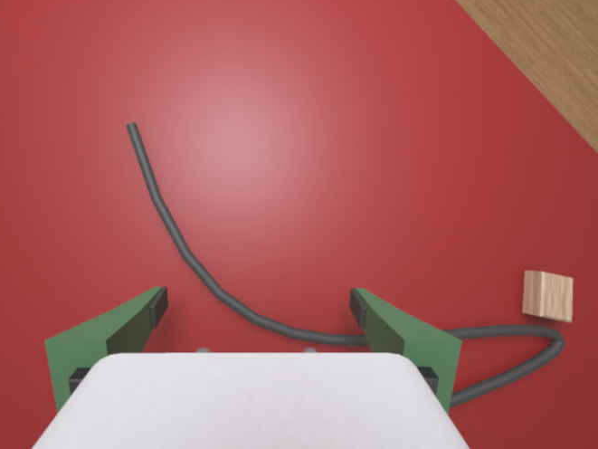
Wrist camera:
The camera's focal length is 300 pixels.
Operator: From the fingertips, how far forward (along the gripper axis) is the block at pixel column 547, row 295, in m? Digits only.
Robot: 0.016
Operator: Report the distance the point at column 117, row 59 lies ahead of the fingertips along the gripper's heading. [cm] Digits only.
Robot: 7.4
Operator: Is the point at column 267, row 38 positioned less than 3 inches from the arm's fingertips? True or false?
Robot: False.
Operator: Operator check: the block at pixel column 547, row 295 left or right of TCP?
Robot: right
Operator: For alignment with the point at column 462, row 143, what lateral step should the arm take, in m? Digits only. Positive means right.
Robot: 0.140
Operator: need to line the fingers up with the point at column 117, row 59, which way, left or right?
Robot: left
